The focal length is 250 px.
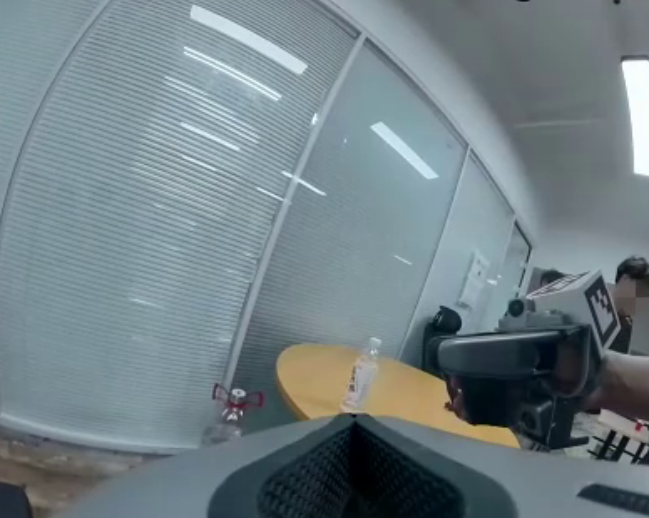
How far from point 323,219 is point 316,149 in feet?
1.108

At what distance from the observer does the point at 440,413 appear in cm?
75.6

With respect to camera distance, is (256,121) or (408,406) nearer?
(408,406)

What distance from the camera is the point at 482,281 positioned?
1993 millimetres

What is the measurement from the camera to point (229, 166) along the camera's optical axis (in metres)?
1.024

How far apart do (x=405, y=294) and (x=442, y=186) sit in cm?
78.8

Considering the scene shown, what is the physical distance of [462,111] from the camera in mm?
1614

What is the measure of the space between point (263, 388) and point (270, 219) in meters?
0.843

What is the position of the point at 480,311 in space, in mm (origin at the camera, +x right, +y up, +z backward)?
(1450, -468, -2049)

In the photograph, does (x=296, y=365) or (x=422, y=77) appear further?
(x=422, y=77)

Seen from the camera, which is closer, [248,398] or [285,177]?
[248,398]

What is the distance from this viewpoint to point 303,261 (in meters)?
1.214

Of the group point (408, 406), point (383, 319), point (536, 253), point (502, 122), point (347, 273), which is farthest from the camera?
point (536, 253)

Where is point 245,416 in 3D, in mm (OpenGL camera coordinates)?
(-358, -673, -950)

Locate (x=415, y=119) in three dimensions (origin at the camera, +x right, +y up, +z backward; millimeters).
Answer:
(542, 878, -1424)

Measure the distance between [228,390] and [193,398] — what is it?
0.174 m

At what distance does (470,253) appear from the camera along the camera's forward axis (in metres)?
1.841

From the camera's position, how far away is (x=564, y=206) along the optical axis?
2334 millimetres

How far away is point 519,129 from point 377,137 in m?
1.808

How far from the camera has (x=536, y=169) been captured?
221.9 centimetres

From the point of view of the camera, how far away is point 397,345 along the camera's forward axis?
157.5 cm

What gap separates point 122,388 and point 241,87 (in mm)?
1395

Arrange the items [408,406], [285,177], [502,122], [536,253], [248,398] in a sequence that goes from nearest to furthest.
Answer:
[408,406] < [248,398] < [285,177] < [502,122] < [536,253]
